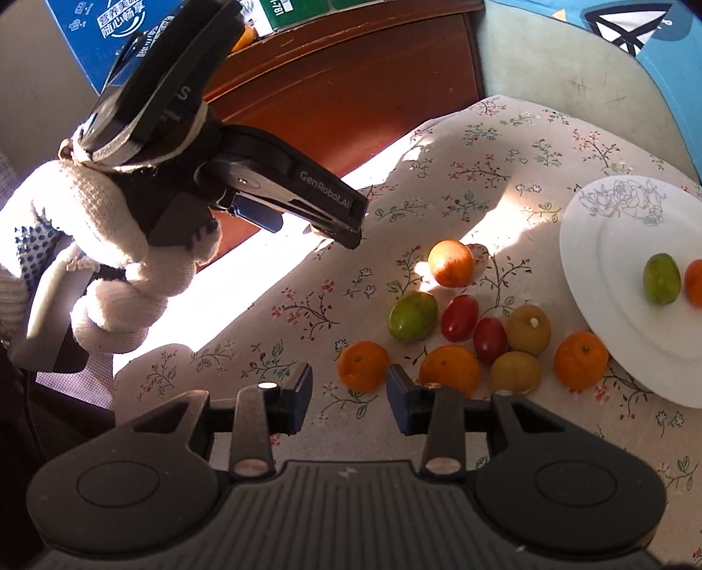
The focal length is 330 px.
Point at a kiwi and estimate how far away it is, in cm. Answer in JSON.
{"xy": [527, 327], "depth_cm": 15.6}
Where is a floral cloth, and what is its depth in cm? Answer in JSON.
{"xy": [493, 172], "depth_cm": 27.0}
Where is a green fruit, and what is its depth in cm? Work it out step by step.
Pixel: (413, 317)
Opposite edges: (412, 292), (412, 341)
Apparent size = 341 - 292 = 49 px
Physical size ≈ 3.0 cm
Distance from the camera = focal length × physical size / apparent size = 330 × 3.0 / 49 = 20.2 cm
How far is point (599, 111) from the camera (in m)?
0.239
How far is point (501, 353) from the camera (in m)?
0.166
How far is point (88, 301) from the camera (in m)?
0.109
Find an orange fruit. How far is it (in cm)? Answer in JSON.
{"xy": [581, 359], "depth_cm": 13.4}
